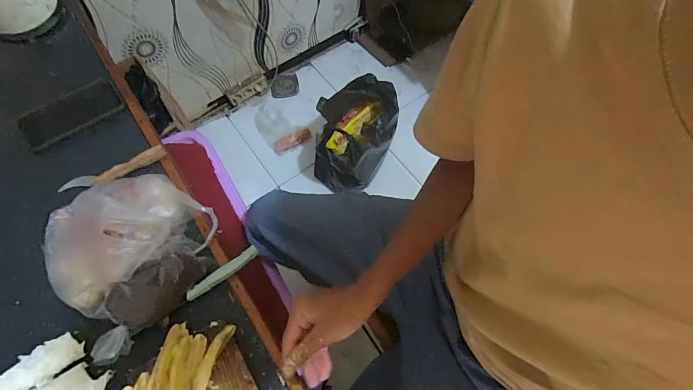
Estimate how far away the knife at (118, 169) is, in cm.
58.1
